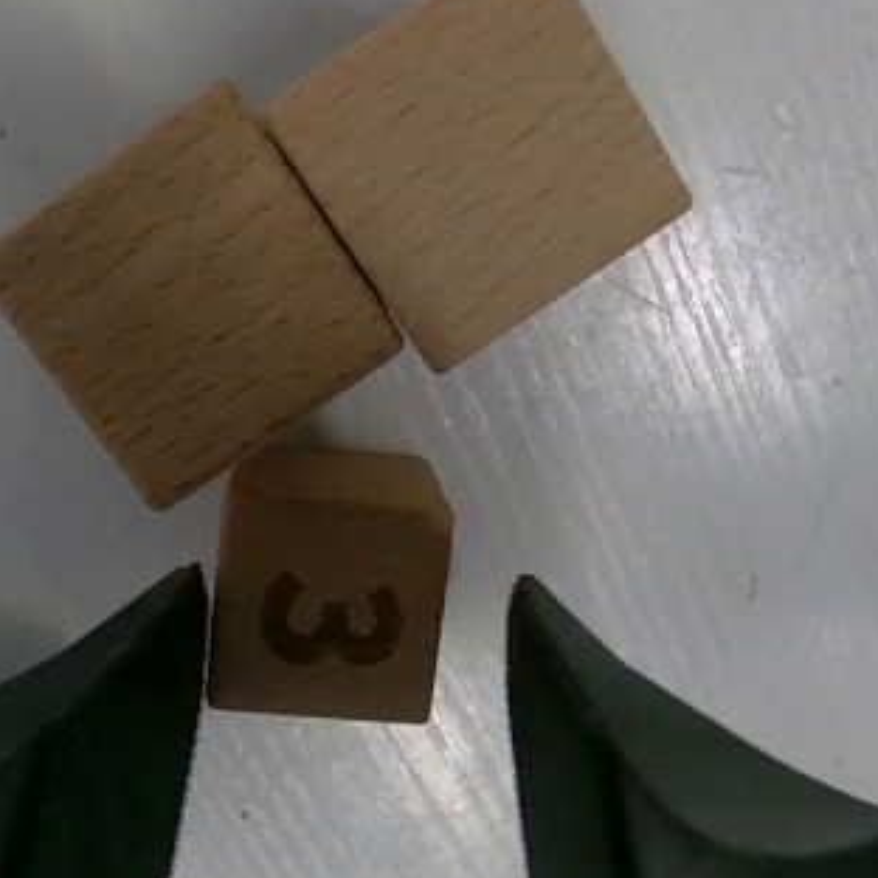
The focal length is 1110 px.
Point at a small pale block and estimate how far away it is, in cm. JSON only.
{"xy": [333, 544], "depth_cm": 13.9}
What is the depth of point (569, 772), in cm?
9.5
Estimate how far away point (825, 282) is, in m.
0.17
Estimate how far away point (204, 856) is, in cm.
18.1
